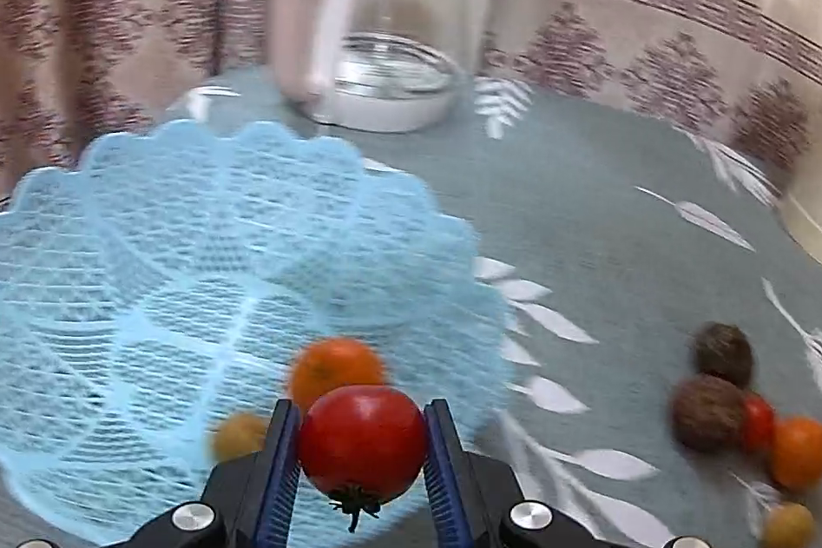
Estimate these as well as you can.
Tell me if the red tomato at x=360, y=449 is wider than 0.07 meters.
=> No.
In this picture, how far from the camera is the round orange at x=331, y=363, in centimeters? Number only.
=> 19.5
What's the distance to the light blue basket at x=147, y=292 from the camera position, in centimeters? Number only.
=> 24.6
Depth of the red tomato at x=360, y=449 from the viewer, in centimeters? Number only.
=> 10.7
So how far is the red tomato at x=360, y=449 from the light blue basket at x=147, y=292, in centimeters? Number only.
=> 17.5
